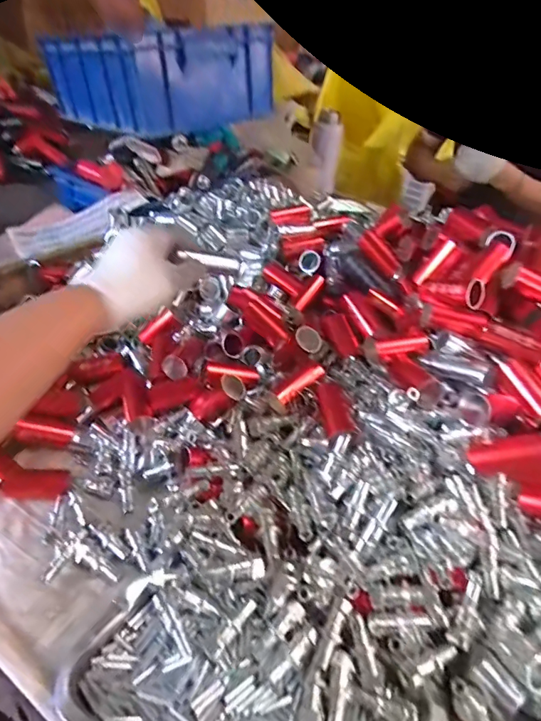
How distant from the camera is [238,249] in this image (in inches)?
27.92

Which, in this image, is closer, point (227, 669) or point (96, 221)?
point (227, 669)

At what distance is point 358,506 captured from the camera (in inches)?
15.62

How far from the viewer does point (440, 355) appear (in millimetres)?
496

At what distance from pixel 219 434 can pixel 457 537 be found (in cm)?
25.5

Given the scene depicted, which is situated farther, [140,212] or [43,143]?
[43,143]

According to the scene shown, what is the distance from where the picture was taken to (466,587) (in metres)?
0.386

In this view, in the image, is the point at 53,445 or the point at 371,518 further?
the point at 53,445

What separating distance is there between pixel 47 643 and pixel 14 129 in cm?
122.7

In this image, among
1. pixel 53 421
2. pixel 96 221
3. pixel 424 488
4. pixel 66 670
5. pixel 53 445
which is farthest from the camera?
pixel 96 221

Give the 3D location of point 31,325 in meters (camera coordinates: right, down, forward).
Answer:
(-0.189, -0.028, 0.364)

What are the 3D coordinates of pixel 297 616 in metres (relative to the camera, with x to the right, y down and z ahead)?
(0.023, 0.214, 0.384)

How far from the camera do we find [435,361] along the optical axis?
49.8 centimetres

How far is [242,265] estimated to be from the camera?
0.717 m

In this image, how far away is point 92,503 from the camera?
472 millimetres

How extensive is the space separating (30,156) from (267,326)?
39.46 inches

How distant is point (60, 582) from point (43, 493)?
11.1 cm

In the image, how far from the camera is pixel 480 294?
487 mm

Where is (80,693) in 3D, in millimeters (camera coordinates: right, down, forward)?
(-140, 247, 339)

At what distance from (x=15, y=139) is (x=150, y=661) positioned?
4.165 ft

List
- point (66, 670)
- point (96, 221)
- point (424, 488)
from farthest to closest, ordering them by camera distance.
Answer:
point (96, 221), point (424, 488), point (66, 670)

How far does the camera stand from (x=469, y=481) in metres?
0.430

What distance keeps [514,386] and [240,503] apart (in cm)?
28.7
